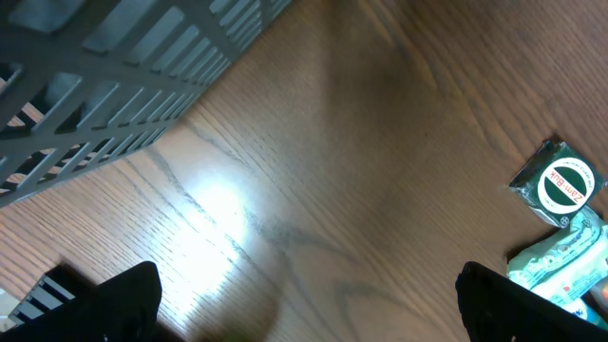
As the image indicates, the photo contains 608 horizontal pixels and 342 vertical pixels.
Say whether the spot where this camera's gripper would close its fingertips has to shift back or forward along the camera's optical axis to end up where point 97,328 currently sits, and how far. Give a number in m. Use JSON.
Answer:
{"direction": "back", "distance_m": 0.027}

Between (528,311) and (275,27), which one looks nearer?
(528,311)

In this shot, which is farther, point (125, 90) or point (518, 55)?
point (518, 55)

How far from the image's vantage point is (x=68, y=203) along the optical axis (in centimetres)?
30.0

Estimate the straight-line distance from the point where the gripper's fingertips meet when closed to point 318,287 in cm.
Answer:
24.8

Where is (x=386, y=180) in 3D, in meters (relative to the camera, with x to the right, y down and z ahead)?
(0.081, 0.009, 0.313)

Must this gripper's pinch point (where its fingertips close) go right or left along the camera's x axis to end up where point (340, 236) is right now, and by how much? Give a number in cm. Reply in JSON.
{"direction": "right", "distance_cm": 3.6}

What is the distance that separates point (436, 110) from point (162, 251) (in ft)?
1.015

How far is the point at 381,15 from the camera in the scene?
28.9cm

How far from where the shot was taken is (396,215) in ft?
1.047

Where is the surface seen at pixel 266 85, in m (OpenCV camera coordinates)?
(-0.038, -0.082, 0.293)

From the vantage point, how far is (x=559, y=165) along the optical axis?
0.961 feet

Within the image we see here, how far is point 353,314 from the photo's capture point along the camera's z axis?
333 millimetres

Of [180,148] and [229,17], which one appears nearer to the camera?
[229,17]

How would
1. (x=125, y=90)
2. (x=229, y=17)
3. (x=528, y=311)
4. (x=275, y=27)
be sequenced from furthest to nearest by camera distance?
(x=275, y=27), (x=229, y=17), (x=125, y=90), (x=528, y=311)

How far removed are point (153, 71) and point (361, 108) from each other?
0.200 m

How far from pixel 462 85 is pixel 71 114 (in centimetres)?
31.3

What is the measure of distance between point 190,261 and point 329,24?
0.271 metres

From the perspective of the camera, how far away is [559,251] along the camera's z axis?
0.995ft

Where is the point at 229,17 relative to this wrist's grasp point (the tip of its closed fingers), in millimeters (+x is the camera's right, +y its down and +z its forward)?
(-40, -116, 68)

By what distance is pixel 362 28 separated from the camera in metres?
0.290

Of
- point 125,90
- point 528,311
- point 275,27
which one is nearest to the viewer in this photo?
point 528,311

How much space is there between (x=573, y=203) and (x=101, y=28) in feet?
1.283

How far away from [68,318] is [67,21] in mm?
73

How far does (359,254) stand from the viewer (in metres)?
0.324

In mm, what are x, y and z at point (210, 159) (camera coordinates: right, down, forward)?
(-93, -12, 301)

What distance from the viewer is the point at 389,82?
0.299 metres
